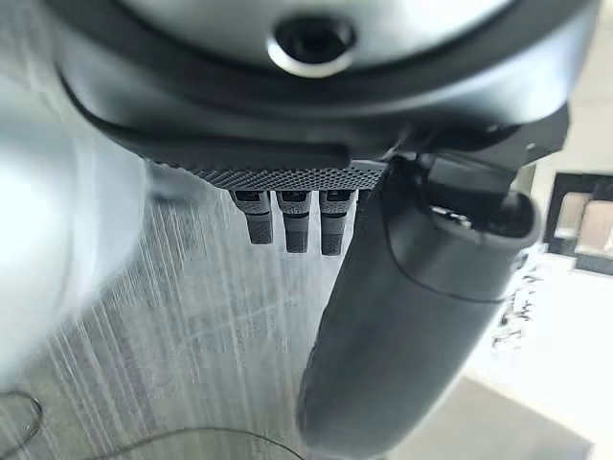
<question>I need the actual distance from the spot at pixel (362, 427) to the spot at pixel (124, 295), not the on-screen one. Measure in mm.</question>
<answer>roughly 681 mm</answer>
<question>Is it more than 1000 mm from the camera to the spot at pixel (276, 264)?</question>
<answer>no</answer>
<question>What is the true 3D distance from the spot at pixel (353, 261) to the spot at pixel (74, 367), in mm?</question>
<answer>roughly 749 mm</answer>
